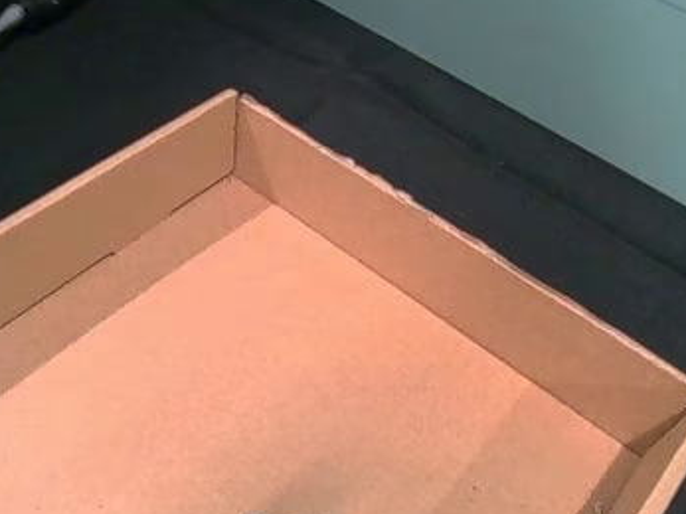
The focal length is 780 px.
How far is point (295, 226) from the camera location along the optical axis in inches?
12.24

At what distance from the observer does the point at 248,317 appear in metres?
0.277

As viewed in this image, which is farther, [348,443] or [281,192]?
[281,192]

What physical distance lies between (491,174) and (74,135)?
0.182 metres

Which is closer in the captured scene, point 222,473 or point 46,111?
point 222,473

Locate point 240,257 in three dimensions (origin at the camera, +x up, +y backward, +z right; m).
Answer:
(-0.001, -0.295, -0.039)

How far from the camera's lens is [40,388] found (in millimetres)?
243

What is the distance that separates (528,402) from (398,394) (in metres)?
0.046

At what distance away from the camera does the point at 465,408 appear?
26.8cm

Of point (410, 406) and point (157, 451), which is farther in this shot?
point (410, 406)

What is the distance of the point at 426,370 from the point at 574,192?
12.6 cm

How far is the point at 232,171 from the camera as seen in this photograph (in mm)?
323

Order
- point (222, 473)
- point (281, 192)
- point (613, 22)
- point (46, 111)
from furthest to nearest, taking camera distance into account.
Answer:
point (613, 22) > point (46, 111) > point (281, 192) > point (222, 473)

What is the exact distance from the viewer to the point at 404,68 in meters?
0.397

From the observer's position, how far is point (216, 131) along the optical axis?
30.0 centimetres

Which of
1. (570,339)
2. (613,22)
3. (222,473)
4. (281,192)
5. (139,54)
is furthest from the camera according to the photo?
(613,22)

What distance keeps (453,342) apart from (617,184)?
129 millimetres

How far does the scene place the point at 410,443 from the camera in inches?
9.99

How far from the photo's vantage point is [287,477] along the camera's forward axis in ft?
0.780

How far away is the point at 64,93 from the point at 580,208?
0.233m

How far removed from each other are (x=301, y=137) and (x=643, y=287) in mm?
150

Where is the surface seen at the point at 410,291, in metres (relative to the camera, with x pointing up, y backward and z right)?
(-0.013, -0.295, 0.024)

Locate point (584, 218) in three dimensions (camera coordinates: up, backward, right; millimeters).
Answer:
(16, -344, 102)
